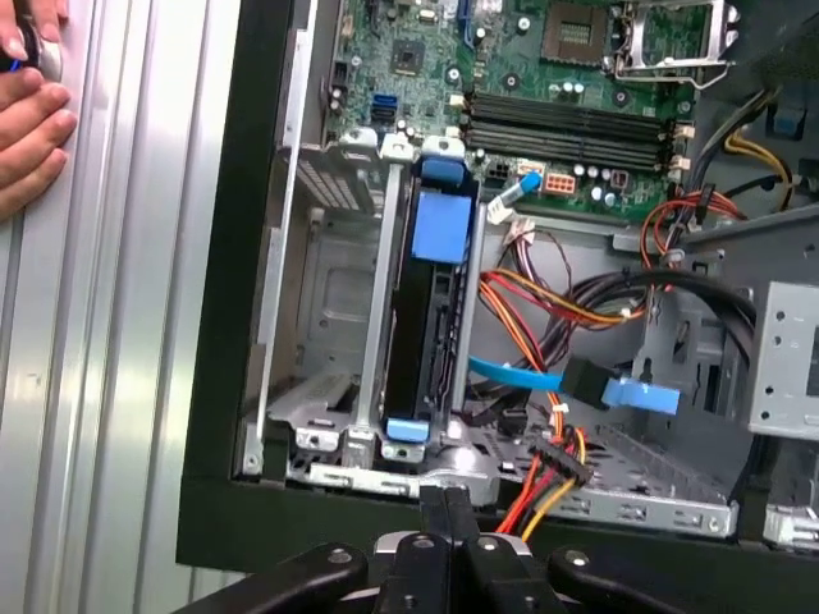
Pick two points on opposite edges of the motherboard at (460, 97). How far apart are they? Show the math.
True span: about 24.5 cm
Endpoints: (329, 87), (690, 116)
Span in pixels = sqrt((690 - 329)^2 + (116 - 87)^2) = 362 px
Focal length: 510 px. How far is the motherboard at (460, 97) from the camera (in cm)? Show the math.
Depth = focal length * true span / span in pixels = 510 * 24.5 / 362 = 34.5 cm
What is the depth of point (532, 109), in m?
0.336
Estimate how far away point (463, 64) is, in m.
0.341
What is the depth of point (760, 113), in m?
0.325
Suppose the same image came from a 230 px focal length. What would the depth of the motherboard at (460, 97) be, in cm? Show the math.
Depth = focal length * true span / span in pixels = 230 * 24.5 / 362 = 15.6 cm
